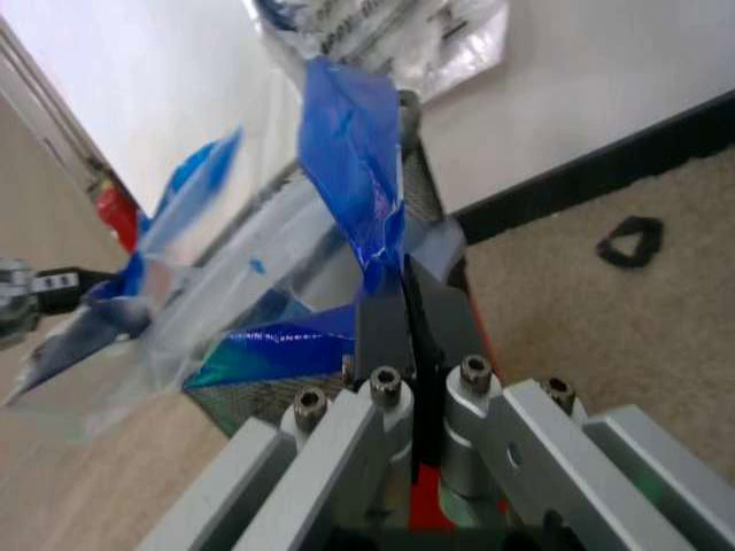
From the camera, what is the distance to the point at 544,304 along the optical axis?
1.461ft

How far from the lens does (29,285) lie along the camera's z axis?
0.287 m

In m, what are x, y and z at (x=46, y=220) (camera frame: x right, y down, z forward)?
(-1.634, -0.221, 1.892)

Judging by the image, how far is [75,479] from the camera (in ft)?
3.532

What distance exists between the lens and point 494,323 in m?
0.477

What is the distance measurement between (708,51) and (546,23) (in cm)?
16.0

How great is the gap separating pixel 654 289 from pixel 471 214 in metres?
0.259

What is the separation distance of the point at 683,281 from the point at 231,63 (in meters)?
0.660

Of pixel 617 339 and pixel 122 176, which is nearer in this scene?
pixel 617 339

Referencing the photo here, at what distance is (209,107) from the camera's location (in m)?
0.695

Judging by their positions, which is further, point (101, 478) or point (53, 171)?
point (53, 171)

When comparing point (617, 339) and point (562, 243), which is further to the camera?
point (562, 243)

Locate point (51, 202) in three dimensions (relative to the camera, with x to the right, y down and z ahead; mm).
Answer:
(-1636, -297, 1922)

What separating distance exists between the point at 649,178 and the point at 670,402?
0.254 m

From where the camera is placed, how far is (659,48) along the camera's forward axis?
0.399 m

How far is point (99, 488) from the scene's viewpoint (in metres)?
0.915

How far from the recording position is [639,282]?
385mm

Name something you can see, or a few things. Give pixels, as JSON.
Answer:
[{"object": "blue strip", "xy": [363, 172]}]
